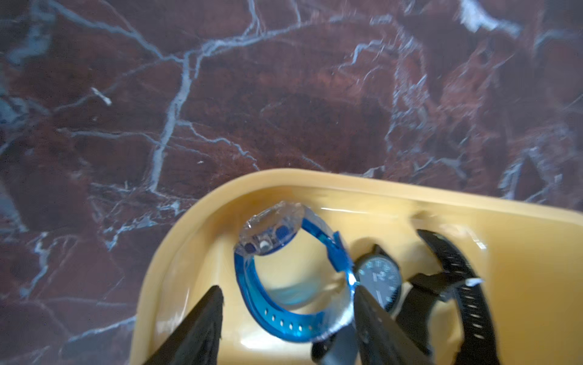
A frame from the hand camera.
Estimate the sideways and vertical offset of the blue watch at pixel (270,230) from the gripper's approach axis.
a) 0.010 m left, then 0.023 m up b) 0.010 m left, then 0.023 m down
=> a
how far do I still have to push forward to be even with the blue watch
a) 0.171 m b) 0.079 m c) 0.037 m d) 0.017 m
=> d
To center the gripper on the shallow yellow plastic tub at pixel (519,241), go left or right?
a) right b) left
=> a
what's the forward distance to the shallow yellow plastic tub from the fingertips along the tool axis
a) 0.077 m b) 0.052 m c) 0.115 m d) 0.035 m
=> b
